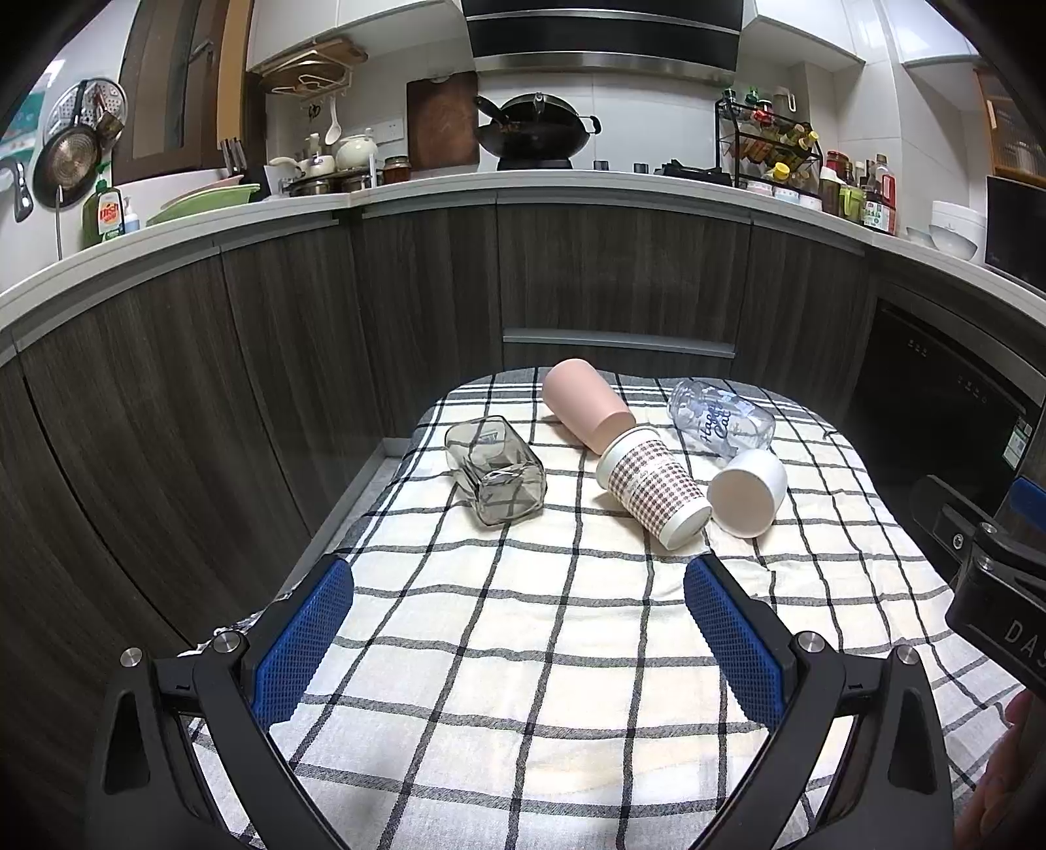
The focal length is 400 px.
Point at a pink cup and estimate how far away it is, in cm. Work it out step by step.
Location: (575, 393)
Opposite edges: (563, 424), (607, 384)
Apparent size = √((607 − 563)² + (424 − 384)²) = 59 px
True size ≈ 6.7 cm
Depth = focal length × true size ÷ apparent size = 400 × 6.7 ÷ 59 = 45.4 cm
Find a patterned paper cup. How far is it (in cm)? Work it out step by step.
Location: (637, 467)
Opposite edges: (626, 509), (681, 465)
Apparent size = √((681 − 626)² + (509 − 465)²) = 70 px
True size ≈ 5.9 cm
Depth = focal length × true size ÷ apparent size = 400 × 5.9 ÷ 70 = 33.7 cm
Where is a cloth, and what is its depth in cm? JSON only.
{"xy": [517, 686], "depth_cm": 22.0}
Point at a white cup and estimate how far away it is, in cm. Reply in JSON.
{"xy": [746, 494], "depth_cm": 30.2}
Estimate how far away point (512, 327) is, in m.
0.963
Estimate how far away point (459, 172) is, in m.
1.207
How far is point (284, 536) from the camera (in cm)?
74.2
